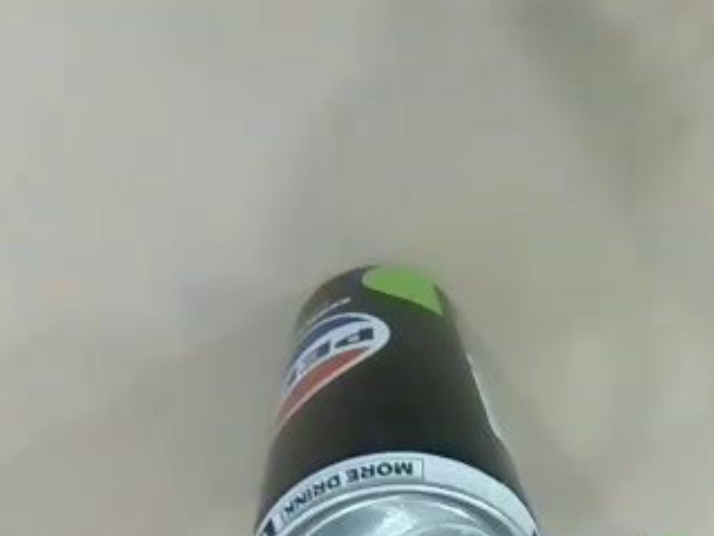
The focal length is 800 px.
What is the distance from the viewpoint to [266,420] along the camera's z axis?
27.3cm

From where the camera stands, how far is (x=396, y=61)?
0.796ft

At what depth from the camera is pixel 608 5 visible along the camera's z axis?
0.780 ft

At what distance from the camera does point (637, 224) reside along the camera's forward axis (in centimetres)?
25.6

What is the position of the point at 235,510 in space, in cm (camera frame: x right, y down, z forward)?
(-4.5, 8.7, 28.2)

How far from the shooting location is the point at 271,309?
0.862ft

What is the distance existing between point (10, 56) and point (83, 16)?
0.092 ft

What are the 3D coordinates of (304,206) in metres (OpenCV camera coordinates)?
(-0.017, -0.020, 0.254)

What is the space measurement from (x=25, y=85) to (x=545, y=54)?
16.5 cm

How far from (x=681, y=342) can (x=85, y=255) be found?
206 millimetres

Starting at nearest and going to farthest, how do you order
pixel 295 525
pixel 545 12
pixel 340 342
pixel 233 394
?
pixel 295 525, pixel 340 342, pixel 545 12, pixel 233 394

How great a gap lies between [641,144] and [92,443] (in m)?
0.215

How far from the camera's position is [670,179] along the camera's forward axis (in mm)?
252

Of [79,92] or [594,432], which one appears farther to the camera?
[594,432]

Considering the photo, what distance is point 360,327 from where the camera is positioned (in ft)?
0.630

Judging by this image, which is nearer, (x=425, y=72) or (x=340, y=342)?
(x=340, y=342)

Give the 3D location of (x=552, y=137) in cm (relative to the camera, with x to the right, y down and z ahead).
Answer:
(6.1, -4.2, 24.9)

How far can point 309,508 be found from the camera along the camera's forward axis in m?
0.128

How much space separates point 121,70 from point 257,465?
0.466 ft

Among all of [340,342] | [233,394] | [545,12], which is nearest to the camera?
[340,342]

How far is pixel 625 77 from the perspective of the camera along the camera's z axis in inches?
9.58

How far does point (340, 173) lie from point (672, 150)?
10.9cm

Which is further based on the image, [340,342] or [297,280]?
[297,280]
